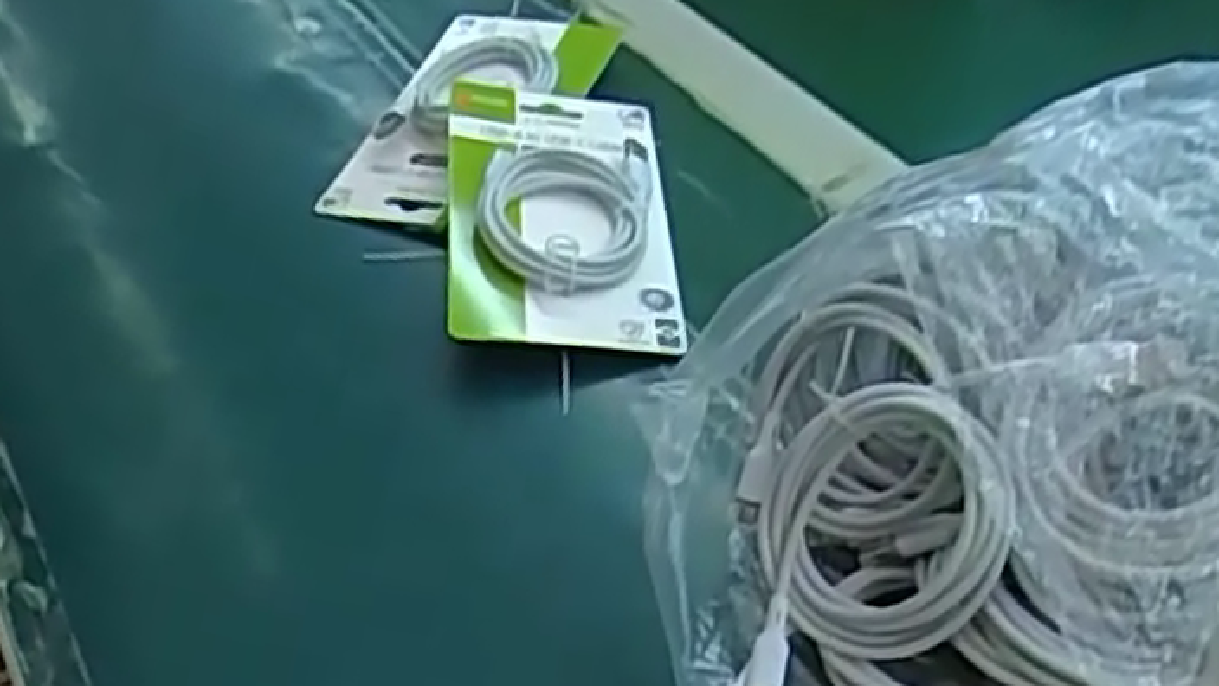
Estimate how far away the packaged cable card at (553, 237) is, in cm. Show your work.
Endpoints: (567, 97), (567, 347)
True size ≈ 11.3 cm
Apparent size = 347 - 97 = 250 px
Focal length ≈ 1340 px
Depth = focal length × true size / apparent size = 1340 × 11.3 / 250 = 60.6 cm
